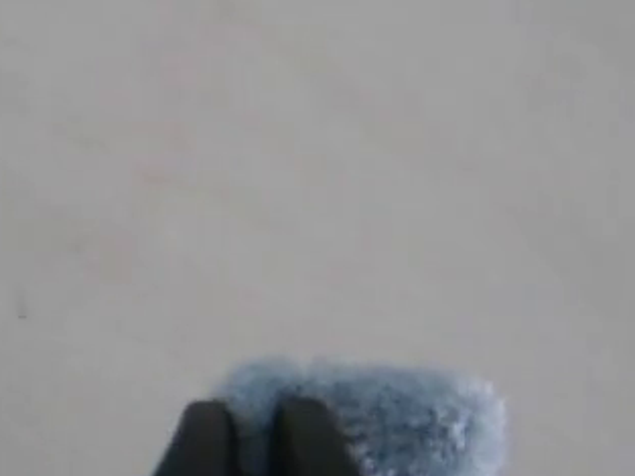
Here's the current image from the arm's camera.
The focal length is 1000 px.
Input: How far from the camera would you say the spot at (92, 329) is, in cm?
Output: 27.3 cm
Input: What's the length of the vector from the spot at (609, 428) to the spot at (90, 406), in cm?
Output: 17.2 cm
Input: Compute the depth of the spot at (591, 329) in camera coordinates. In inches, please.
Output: 13.4 in
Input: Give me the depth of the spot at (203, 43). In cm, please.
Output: 30.0 cm
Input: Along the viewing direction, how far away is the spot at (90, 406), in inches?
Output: 10.6 in
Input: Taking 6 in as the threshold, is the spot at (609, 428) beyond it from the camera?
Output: Yes
